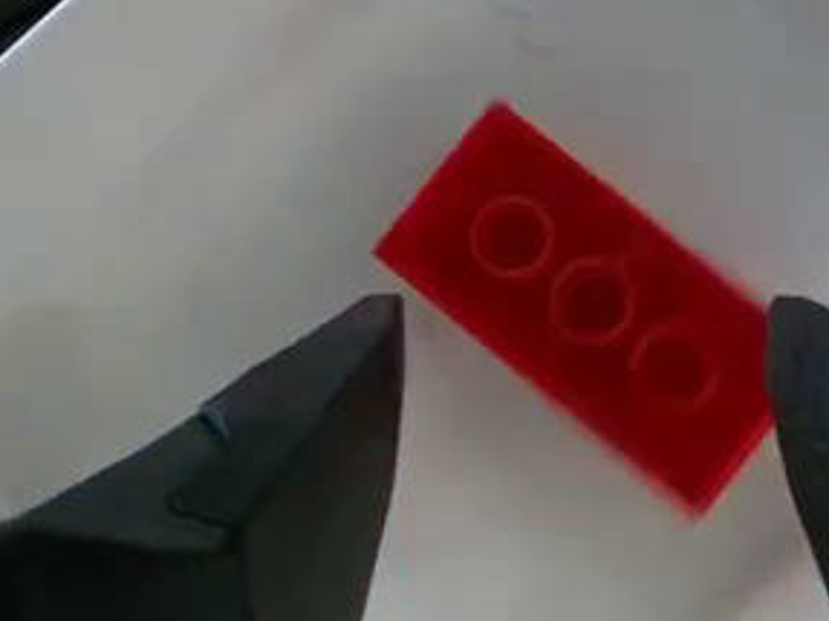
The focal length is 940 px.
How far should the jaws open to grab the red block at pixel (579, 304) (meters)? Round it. I'd put it at 0.03 meters.
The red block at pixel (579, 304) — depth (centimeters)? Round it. Looks like 14 centimeters.
